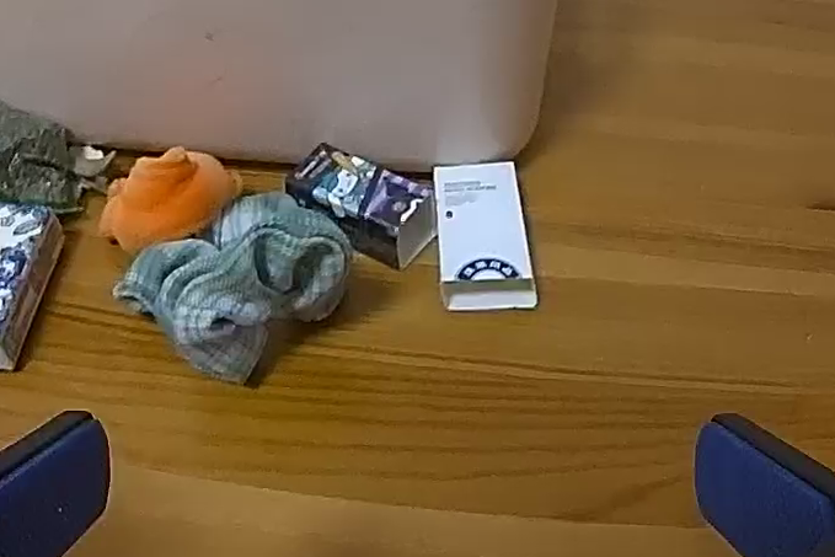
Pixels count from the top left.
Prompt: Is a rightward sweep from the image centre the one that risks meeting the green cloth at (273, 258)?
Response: No

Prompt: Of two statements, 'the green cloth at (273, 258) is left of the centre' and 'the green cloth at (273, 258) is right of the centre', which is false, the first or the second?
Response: The second

